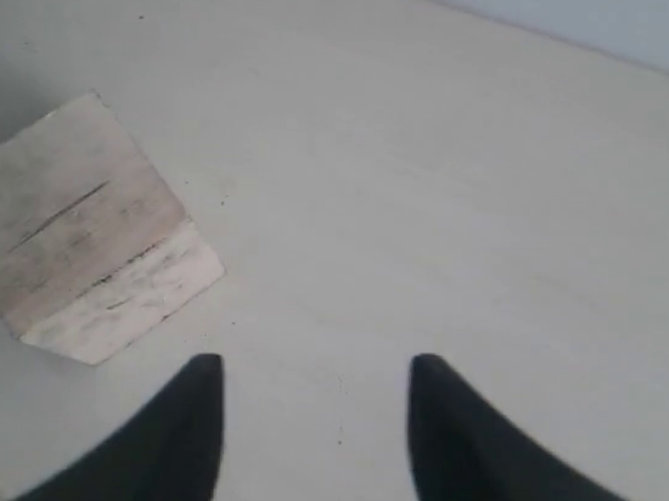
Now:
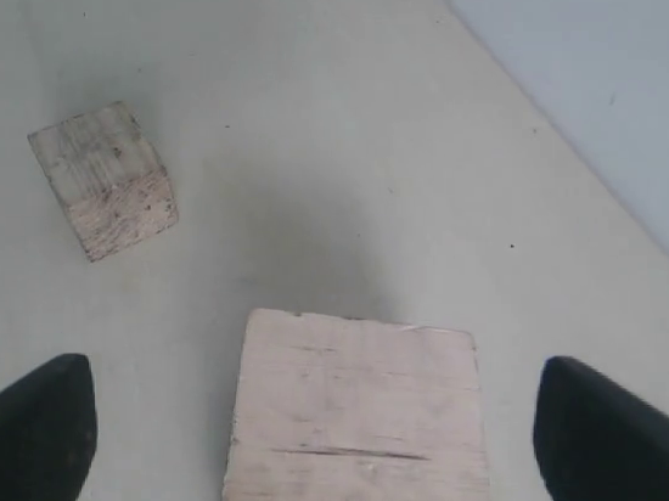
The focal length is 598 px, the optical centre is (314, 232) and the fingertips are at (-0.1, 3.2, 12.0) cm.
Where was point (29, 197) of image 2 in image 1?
out of view
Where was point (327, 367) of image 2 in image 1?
[11, 180]
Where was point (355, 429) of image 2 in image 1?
[52, 200]
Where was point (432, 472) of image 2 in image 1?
[115, 186]
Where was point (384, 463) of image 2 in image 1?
[83, 204]
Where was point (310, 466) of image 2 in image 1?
[37, 242]
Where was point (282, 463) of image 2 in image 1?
[17, 255]
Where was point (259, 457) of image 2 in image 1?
[0, 263]
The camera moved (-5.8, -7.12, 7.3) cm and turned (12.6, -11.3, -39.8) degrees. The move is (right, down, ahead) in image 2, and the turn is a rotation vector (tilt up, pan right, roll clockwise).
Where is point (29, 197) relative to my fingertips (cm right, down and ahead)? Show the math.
In image 1: out of view, so can't triangulate
Depth by eye ≈ 32.6 cm
Right of the camera = (x - centre x) * depth / focal length = (29 - 314) * 32.6 / 598 = -15.5 cm
Down from the camera = (y - centre y) * depth / focal length = (197 - 232) * 32.6 / 598 = -1.9 cm
Offset = (right, down, depth) - fingertips = (-15.5, -1.9, 32.6) - (-0.1, 3.2, 12.0) = (-15.4, -5.1, 20.6) cm
Between the fingers? no
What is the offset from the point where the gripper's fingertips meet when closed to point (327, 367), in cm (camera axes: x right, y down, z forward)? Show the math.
In image 1: (11, 180)
Lens distortion: small
With the camera's turn undone = (11, 180) rotated by (-12.6, 11.3, 39.8) degrees = (195, 173)
Shift in y = 173 - 367 = -194 px
Pixels from centre = 173 - 232 = -59 px
Depth = (focal length * move down - pixels from centre * move ahead) / shift = (598 * (-7.12) - (-59) * 7.3) / (-194) = (-4257.76 - (-430.7)) / (-194) = -3827.06 / (-194) = 19.7 cm
Right of the camera = (x - centre x) * depth / focal length = (327 - 314) * 19.7 / 598 = 0.4 cm
Down from the camera = (y - centre y) * depth / focal length = (367 - 232) * 19.7 / 598 = 4.4 cm
Offset = (right, down, depth) - fingertips = (0.4, 4.4, 19.7) - (-0.1, 3.2, 12.0) = (0.5, 1.2, 7.7) cm
Between the fingers? no
